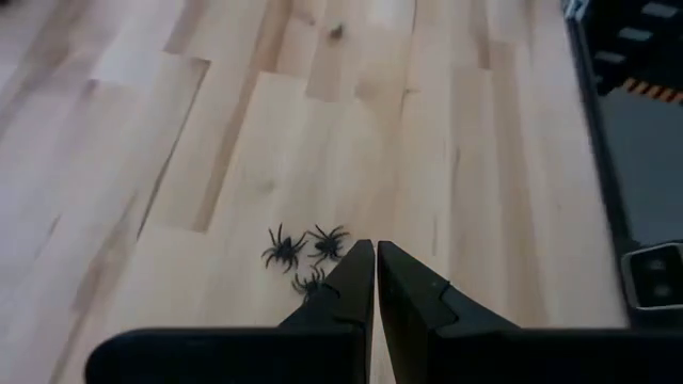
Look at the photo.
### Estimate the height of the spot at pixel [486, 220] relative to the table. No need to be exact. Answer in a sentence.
Its height is 0 cm.

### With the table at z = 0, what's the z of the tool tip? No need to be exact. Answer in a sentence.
I'd estimate 14 cm.

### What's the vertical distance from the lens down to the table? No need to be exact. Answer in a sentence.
It's 24 cm up.

